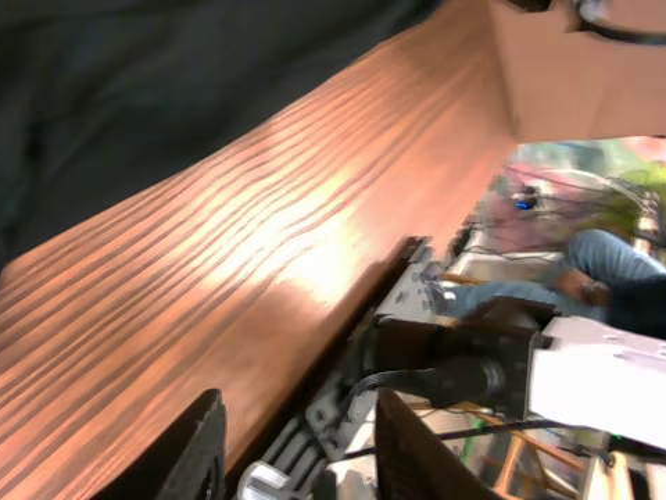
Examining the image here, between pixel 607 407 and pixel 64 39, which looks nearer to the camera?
pixel 64 39

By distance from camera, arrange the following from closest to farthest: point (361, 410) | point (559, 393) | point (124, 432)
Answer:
point (124, 432) < point (559, 393) < point (361, 410)

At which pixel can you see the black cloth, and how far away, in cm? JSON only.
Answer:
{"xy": [24, 113], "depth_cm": 21.8}

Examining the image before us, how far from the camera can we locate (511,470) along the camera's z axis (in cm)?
241.1

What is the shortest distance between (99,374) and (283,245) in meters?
0.16

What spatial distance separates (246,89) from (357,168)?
0.14 meters

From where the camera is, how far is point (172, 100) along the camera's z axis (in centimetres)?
28.2

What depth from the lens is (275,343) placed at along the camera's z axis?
0.35m

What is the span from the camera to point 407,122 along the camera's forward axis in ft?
1.65

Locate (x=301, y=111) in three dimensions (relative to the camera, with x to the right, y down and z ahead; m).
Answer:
(-0.026, -0.115, 0.373)

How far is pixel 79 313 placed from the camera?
239 millimetres

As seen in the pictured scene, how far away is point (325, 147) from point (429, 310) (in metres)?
0.21

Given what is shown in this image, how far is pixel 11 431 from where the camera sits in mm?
213

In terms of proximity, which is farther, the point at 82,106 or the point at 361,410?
the point at 361,410

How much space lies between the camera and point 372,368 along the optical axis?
390mm

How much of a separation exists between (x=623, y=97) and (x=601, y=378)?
54.4 centimetres

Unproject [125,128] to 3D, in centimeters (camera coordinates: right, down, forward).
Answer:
(-12.3, -7.2, 25.8)

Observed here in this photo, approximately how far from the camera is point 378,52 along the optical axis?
45.9 cm
